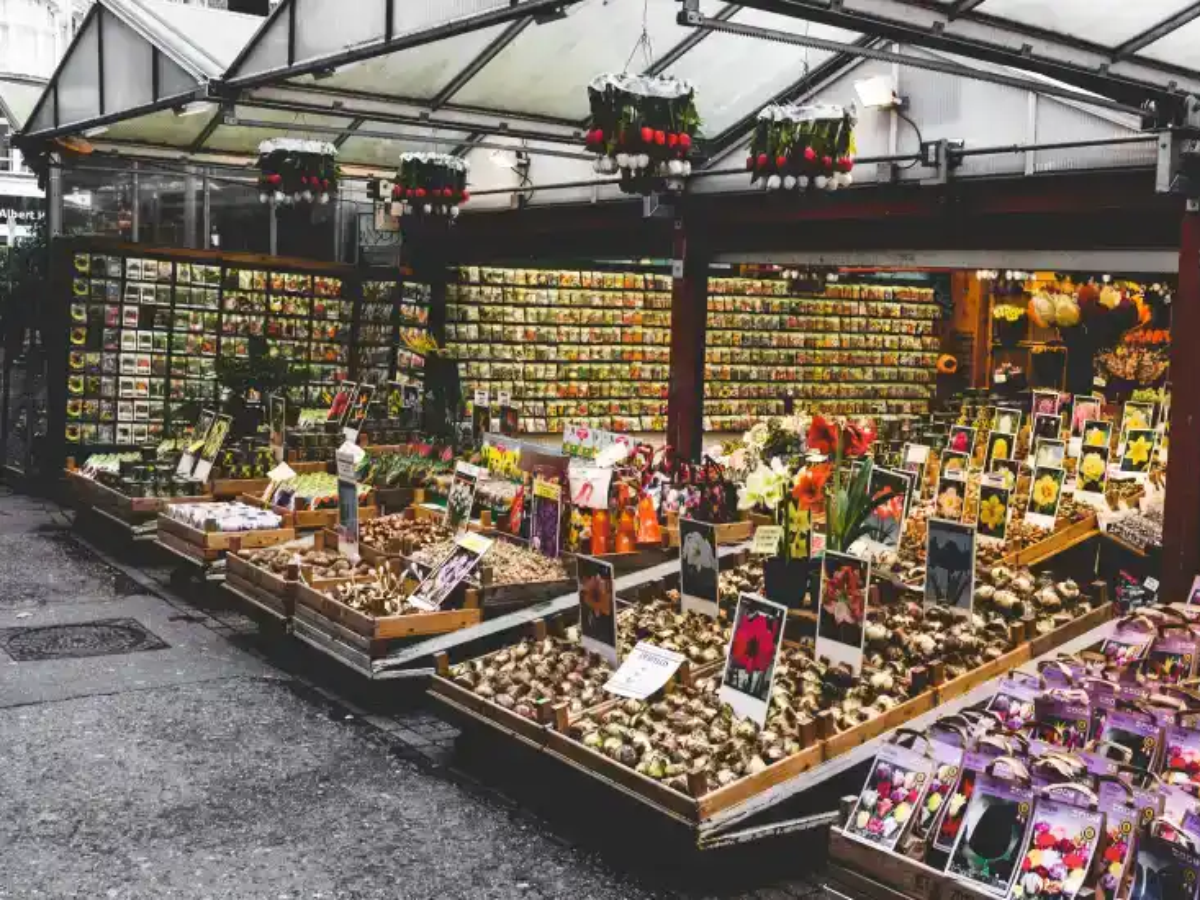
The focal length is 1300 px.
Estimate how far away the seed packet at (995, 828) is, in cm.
372.9
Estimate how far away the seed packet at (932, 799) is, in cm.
398.6
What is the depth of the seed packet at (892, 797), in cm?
405.1
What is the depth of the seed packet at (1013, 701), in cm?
447.3
